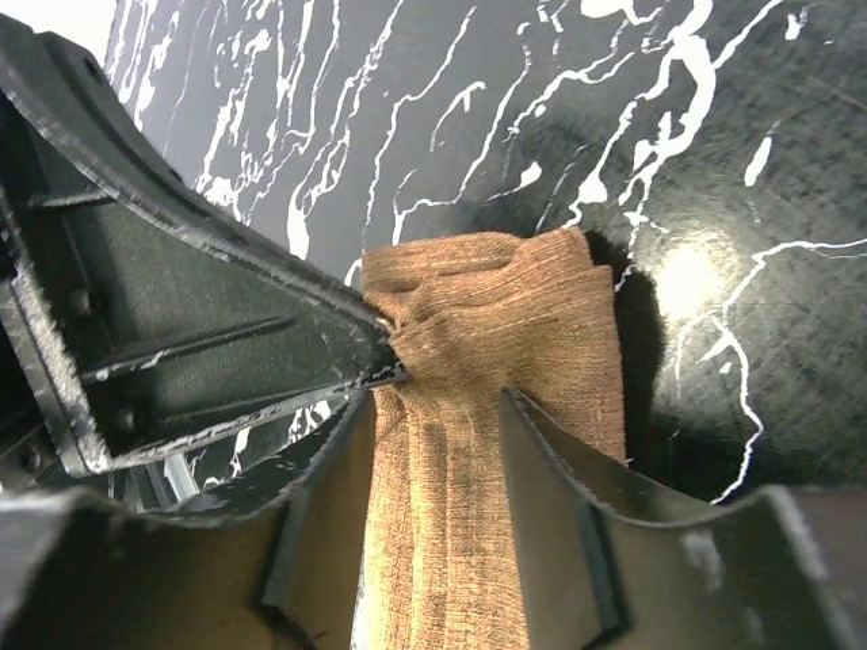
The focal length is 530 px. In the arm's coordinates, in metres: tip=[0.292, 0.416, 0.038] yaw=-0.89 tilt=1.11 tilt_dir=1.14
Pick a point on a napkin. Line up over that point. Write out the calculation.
Napkin: pixel (501, 339)
Where the gripper would land: (432, 399)
Gap right in the picture: about 0.021 m
Gap up in the picture: about 0.016 m
Picture right, in the arm's axes = (cos(yaw), sin(yaw)) = (cos(-0.89), sin(-0.89)) = (0.629, -0.777)
Picture up, in the arm's axes = (-sin(yaw), cos(yaw)) = (0.777, 0.629)
Move = gap right * picture right + gap up * picture up = 0.021 * (0.629, -0.777) + 0.016 * (0.777, 0.629) = (0.026, -0.006) m
New position = tip + move = (0.292, 0.416) + (0.026, -0.006) = (0.318, 0.410) m
Length of the move = sqrt(0.026^2 + (-0.006)^2) = 0.027 m
Already lined up (within 0.02 m)? 0.027 >= 0.02, so no
